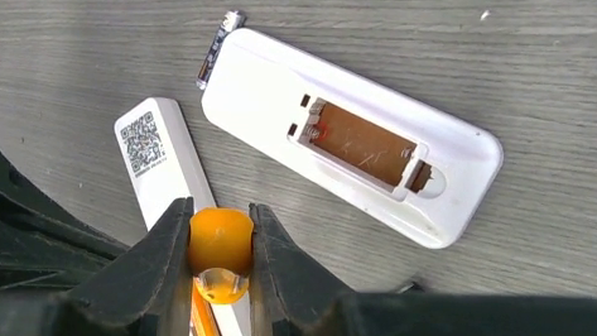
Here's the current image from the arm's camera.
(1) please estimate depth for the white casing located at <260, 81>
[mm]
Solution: 223 mm.
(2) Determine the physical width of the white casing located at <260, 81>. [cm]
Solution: 4.7 cm.
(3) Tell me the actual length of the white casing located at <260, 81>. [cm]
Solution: 12.9 cm.
